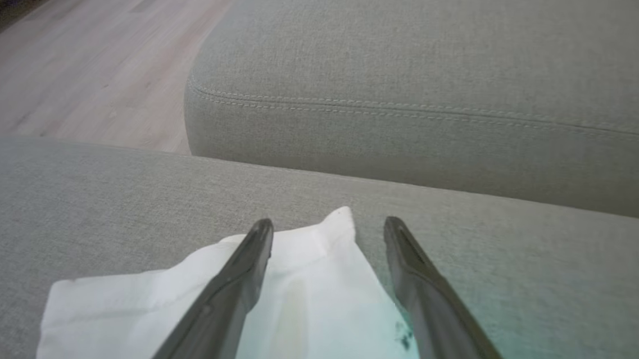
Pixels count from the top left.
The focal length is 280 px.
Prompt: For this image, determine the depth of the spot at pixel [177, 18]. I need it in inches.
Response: 46.3

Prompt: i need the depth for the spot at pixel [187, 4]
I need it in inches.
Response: 49.1

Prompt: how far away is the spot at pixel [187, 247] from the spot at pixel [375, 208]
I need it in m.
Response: 0.108

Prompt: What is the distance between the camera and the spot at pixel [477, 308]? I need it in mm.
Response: 117

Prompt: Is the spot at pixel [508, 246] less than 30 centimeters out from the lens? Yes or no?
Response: Yes

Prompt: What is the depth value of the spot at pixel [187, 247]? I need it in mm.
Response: 151

